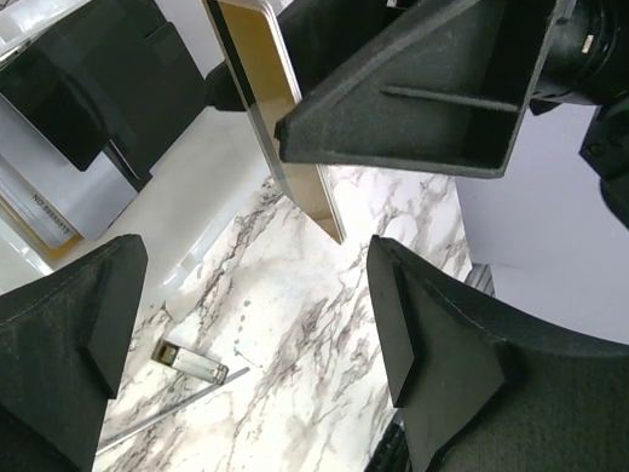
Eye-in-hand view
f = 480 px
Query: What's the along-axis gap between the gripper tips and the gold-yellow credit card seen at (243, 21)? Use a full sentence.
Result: The approach-axis offset between the TCP and the gold-yellow credit card seen at (243, 21) is 43 millimetres.
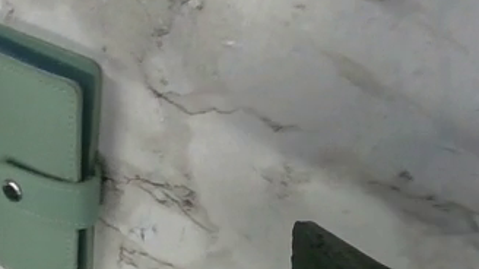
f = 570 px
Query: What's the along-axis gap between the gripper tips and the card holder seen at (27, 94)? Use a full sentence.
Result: The approach-axis offset between the TCP and the card holder seen at (27, 94) is 73 millimetres.
